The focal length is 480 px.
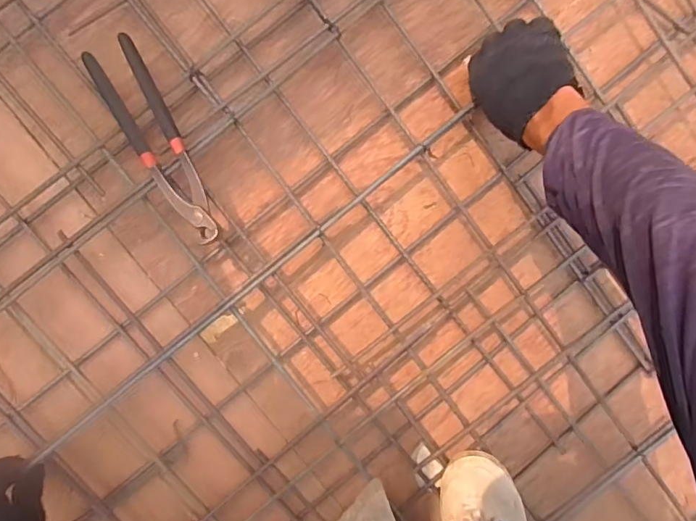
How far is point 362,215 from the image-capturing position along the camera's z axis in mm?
575

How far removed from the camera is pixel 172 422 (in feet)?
1.761

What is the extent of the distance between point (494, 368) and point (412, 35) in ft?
1.337

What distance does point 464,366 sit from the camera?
0.602 meters

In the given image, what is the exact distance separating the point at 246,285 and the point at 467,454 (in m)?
0.322

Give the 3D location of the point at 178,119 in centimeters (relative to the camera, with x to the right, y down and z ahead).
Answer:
(-19.3, -15.7, 55.5)

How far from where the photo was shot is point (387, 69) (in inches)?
23.08

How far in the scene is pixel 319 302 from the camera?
574mm

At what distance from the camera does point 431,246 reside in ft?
1.942

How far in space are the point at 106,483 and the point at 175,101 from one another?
44.1 cm

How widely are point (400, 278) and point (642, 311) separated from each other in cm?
30.8

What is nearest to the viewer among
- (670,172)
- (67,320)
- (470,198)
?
(670,172)

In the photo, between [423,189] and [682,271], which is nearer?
[682,271]

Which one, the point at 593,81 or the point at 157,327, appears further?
the point at 593,81

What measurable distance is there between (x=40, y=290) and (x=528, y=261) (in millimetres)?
564

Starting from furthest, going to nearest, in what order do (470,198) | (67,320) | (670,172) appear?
(470,198)
(67,320)
(670,172)

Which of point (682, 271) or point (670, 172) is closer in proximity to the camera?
point (682, 271)

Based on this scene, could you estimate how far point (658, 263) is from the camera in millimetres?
291

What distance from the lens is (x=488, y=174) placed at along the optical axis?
601 millimetres

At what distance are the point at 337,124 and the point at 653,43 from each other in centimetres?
38.9

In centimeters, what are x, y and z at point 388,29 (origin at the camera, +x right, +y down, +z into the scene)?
(4.5, -26.3, 58.5)

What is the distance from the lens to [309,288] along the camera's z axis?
57.1cm

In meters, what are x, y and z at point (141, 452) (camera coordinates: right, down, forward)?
(-0.242, 0.225, 0.535)
